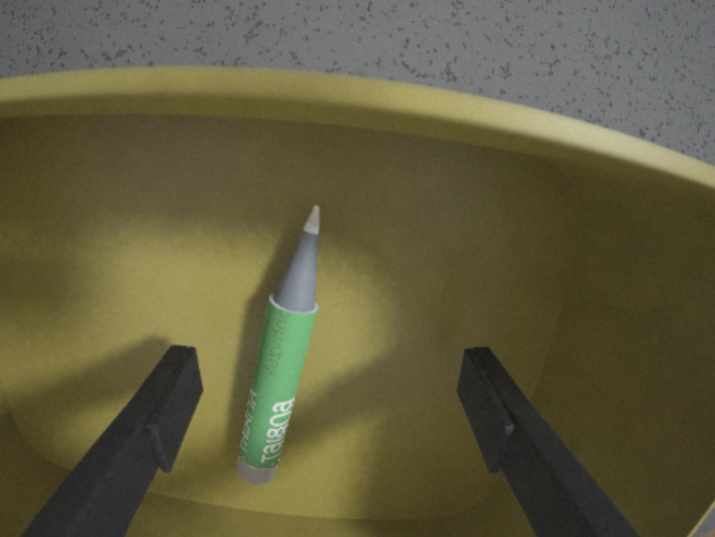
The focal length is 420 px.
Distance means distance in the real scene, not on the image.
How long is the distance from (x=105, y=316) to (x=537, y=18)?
0.175 metres

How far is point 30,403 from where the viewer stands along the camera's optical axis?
0.139 m

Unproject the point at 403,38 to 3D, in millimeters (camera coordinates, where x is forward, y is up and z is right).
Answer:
(109, 67, 14)

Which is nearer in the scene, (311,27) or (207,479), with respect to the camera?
(311,27)

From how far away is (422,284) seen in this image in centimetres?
13.0

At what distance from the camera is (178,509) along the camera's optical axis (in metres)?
0.151

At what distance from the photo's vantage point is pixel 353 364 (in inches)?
5.42

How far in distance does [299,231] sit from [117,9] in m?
0.094

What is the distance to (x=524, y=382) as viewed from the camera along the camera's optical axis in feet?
0.475

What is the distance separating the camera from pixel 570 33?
0.109 meters

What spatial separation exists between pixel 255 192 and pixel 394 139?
0.141 ft

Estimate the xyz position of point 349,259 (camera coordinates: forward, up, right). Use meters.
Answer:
(0.126, 0.003, -0.002)

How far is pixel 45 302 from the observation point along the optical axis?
12.5cm

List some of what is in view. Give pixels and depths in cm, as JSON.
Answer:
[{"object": "marker", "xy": [280, 359], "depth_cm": 11.9}, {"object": "bin", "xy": [413, 272], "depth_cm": 12.9}]

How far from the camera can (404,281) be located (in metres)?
0.129

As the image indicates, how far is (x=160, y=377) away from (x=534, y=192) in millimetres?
121
